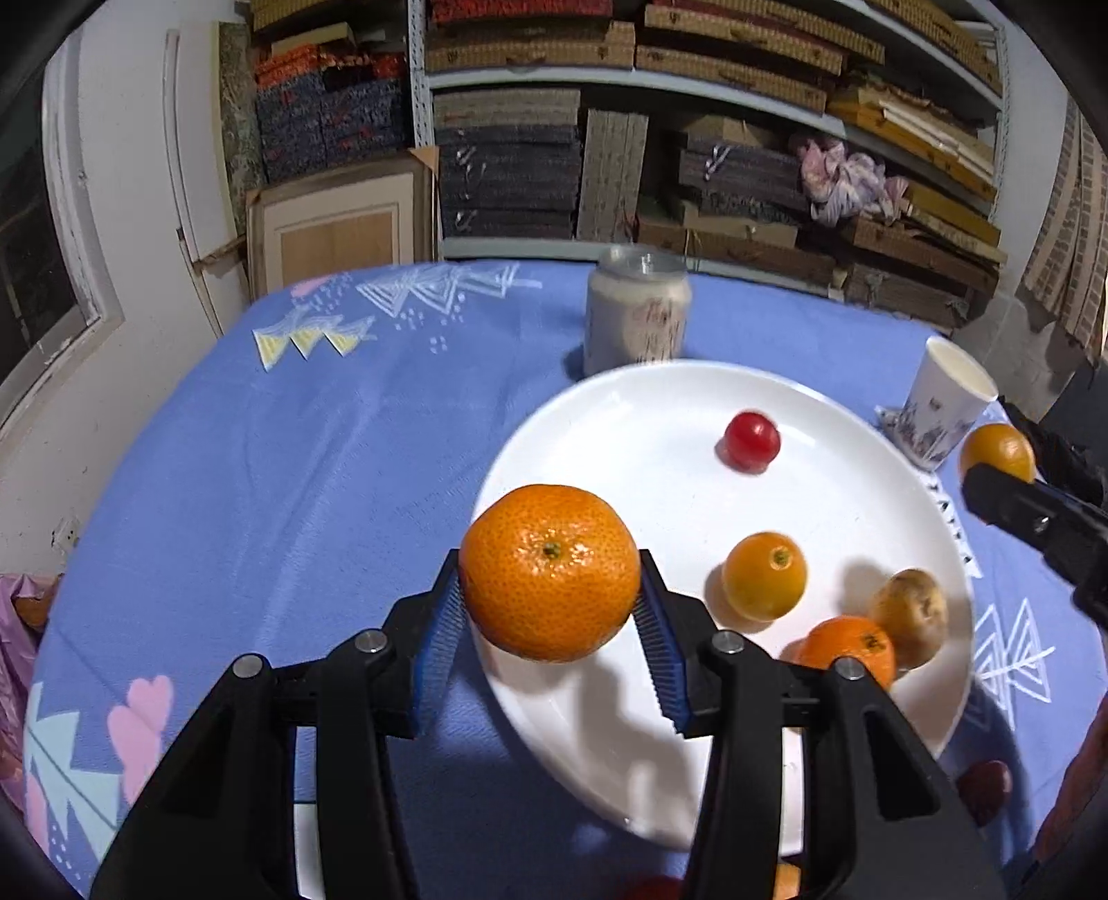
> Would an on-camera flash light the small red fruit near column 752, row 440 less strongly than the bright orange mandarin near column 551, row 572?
yes
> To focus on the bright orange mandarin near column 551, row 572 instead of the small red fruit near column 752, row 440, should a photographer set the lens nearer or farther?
nearer
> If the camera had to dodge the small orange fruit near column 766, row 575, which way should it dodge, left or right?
left
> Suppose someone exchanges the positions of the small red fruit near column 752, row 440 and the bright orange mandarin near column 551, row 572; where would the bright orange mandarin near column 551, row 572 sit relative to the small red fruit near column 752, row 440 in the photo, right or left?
right
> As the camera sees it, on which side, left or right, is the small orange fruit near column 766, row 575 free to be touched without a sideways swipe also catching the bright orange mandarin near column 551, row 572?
right
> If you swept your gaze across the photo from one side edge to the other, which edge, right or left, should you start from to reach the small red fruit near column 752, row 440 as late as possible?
left
